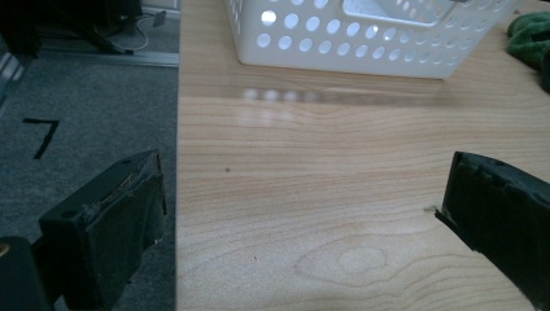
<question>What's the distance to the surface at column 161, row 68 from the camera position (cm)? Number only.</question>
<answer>123.4</answer>
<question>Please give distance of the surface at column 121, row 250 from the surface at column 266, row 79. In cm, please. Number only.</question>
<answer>15.4</answer>
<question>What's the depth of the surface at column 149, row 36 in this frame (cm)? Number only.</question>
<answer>136.1</answer>
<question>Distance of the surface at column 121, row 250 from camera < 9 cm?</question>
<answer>yes</answer>
